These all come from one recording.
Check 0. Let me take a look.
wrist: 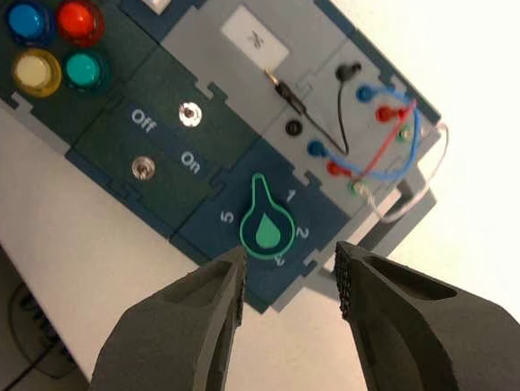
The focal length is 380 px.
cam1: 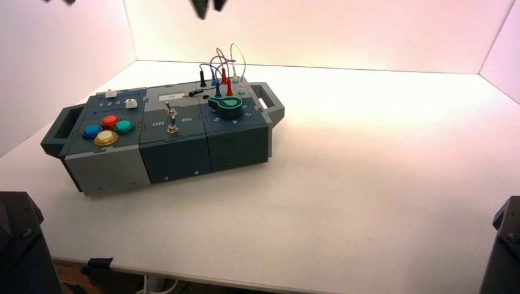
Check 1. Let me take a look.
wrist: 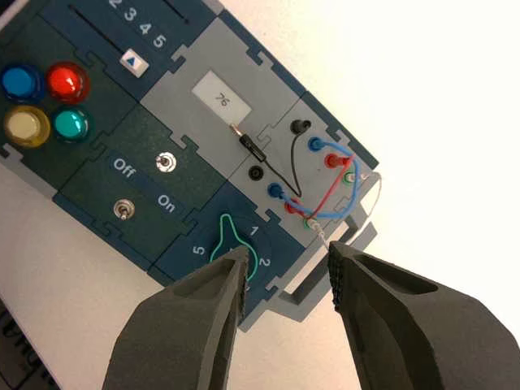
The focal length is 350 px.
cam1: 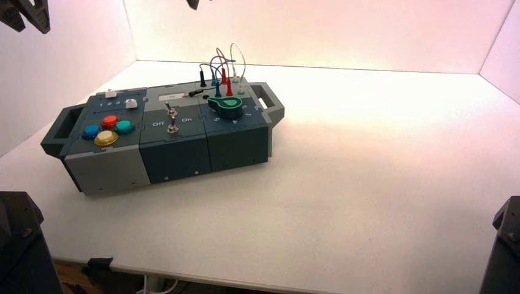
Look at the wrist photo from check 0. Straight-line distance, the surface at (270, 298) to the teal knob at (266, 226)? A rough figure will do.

about 7 centimeters

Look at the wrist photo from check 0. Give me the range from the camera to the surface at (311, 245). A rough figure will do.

about 31 centimeters

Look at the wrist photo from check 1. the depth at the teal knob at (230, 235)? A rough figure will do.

about 30 centimeters

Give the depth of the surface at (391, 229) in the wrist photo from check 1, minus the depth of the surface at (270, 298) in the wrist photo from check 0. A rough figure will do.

12 centimeters

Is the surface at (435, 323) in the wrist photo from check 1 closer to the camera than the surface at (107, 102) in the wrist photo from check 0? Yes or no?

yes

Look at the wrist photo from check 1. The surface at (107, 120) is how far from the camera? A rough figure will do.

about 29 centimeters

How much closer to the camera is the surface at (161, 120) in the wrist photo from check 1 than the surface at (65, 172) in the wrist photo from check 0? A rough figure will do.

7 centimeters

